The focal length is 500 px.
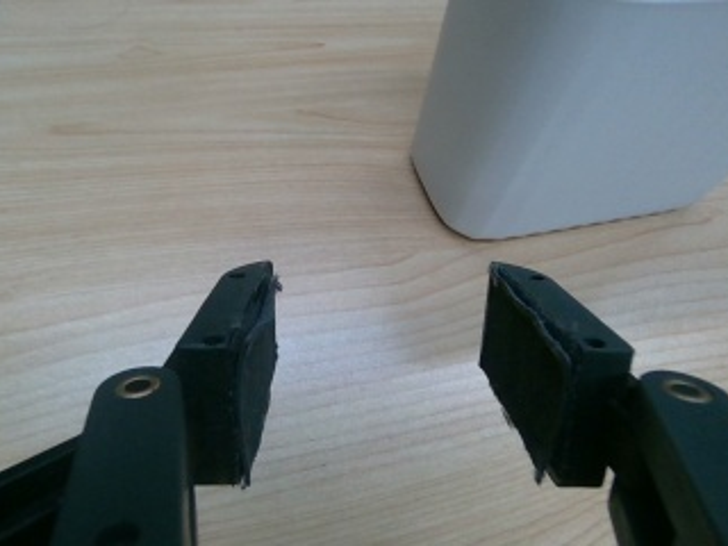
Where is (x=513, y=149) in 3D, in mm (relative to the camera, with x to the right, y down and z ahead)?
(51, -42, 172)

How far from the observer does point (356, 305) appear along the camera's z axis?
195mm

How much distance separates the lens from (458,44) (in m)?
0.176

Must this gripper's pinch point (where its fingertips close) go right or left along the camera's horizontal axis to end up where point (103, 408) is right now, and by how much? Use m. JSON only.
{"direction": "left", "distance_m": 0.036}

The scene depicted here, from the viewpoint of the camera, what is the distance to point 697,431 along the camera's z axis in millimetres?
60

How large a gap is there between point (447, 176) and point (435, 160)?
0.010 metres

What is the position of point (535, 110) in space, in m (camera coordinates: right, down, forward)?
(0.054, -0.051, 0.158)

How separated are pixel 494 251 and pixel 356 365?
8.3cm

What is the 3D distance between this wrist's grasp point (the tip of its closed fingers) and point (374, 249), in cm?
9.9

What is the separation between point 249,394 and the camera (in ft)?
0.258

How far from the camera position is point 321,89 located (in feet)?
0.865

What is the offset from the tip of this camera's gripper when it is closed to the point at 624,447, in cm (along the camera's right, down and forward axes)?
(3.4, 1.7, -4.2)

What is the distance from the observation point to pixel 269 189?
0.724 feet

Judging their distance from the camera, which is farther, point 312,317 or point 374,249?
point 374,249

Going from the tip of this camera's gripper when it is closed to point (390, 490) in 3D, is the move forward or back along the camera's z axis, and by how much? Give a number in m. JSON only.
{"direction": "forward", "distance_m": 0.046}

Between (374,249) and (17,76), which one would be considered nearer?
(374,249)

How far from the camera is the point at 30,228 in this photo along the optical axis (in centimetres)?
19.1

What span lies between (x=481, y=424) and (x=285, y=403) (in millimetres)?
69

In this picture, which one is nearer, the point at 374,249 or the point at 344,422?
the point at 344,422

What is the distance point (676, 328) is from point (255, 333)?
198 mm

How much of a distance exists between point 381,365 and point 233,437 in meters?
0.112

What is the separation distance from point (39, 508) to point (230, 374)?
28 mm

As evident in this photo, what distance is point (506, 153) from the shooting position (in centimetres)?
17.5

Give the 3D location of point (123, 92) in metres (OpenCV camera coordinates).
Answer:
(-0.121, -0.091, 0.241)

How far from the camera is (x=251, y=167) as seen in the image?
0.226 m

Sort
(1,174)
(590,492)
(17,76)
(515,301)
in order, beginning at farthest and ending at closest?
(17,76) > (1,174) > (590,492) > (515,301)

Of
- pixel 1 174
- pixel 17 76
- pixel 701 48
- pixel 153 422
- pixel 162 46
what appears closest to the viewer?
pixel 153 422
